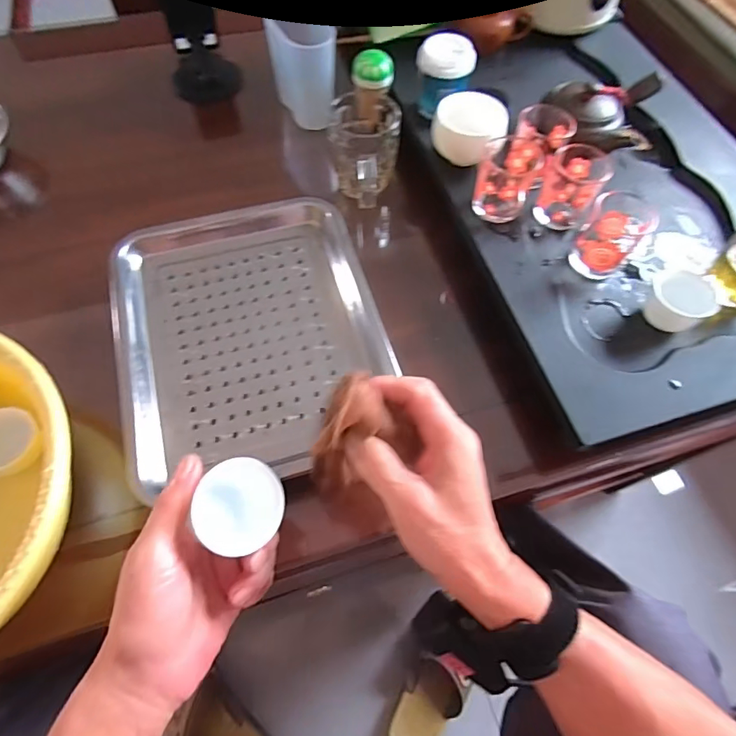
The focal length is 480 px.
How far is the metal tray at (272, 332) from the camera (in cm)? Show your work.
Edges: (121, 419), (400, 366)
Physical span ≈ 27.5 cm
Apparent span = √((400 − 121)² + (419 − 366)²) = 284 px
Distance from the camera = focal length × physical span ÷ apparent span = 480 × 27.5 ÷ 284 = 46.5 cm
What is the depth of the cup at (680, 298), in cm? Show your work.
Edges: (642, 307), (720, 307)
Physical span ≈ 7.2 cm
Apparent span = 720 − 642 = 78 px
Distance from the camera = focal length × physical span ÷ apparent span = 480 × 7.2 ÷ 78 = 44.3 cm
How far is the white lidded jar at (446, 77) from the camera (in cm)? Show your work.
Edges: (431, 35), (431, 120)
Physical span ≈ 9.6 cm
Apparent span = 120 − 35 = 85 px
Distance from the camera = focal length × physical span ÷ apparent span = 480 × 9.6 ÷ 85 = 54.2 cm
